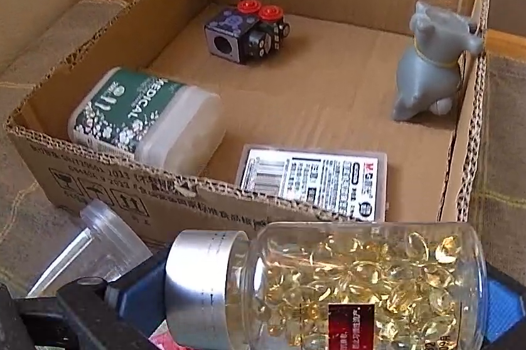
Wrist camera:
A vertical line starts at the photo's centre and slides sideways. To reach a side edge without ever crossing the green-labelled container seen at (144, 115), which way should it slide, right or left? Right
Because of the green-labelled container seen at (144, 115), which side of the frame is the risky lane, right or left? Left
